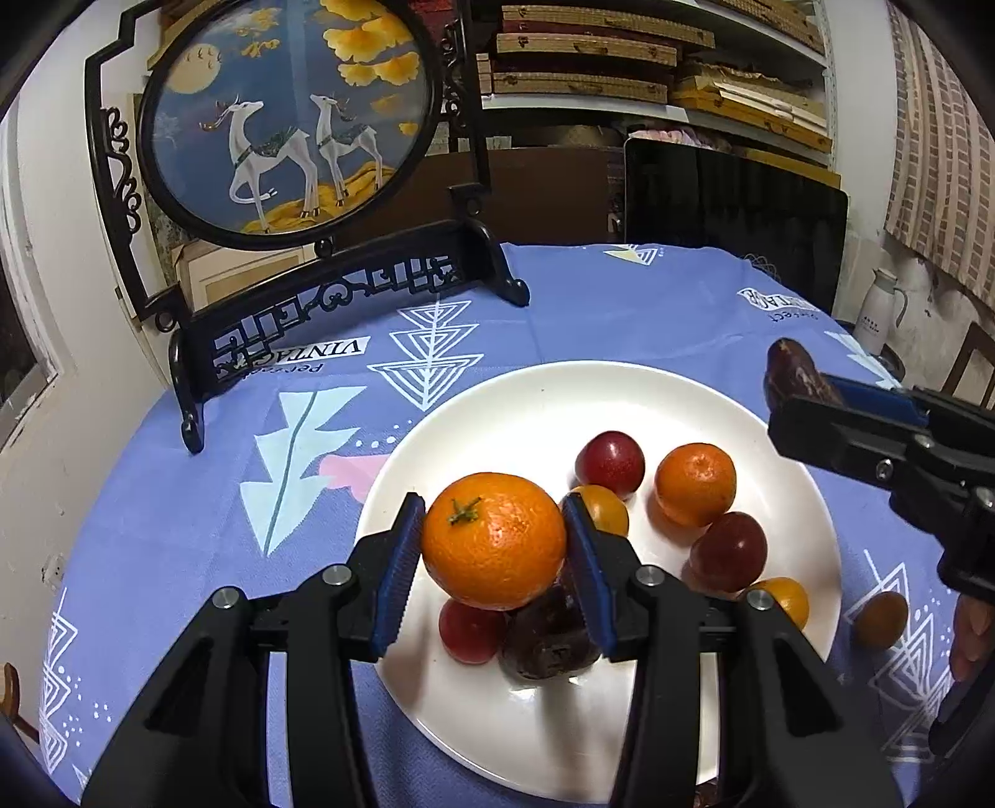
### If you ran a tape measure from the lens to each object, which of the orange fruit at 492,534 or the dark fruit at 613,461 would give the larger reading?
The dark fruit

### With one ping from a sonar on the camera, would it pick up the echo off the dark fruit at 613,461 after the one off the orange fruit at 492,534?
Yes

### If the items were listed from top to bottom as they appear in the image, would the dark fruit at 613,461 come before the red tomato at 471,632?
Yes

